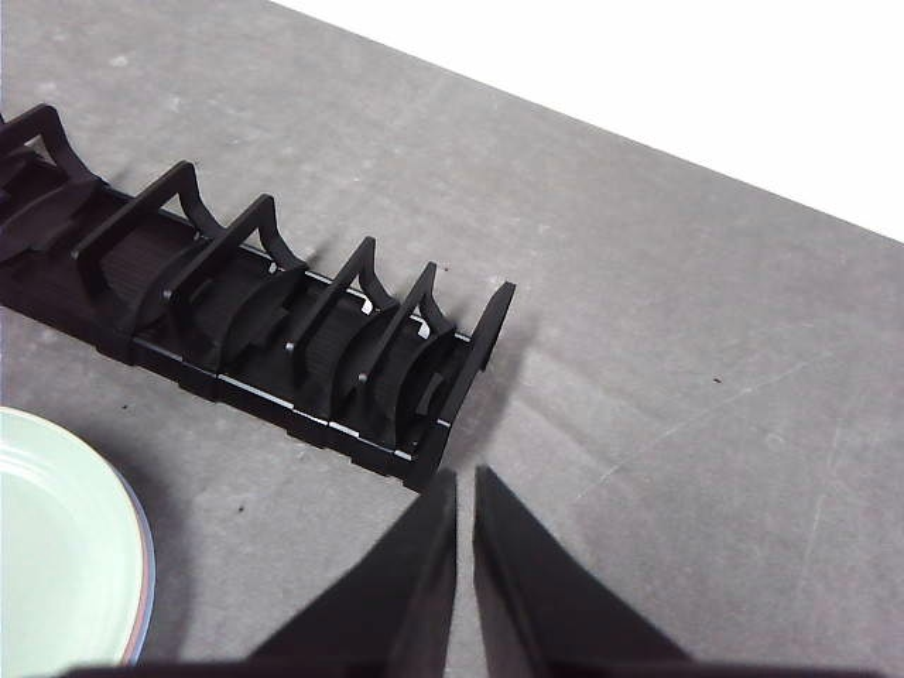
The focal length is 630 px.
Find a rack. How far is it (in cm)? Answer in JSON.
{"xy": [267, 318], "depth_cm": 41.2}
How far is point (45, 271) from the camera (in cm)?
40.0
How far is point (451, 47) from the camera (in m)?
0.70
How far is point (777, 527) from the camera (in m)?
0.41
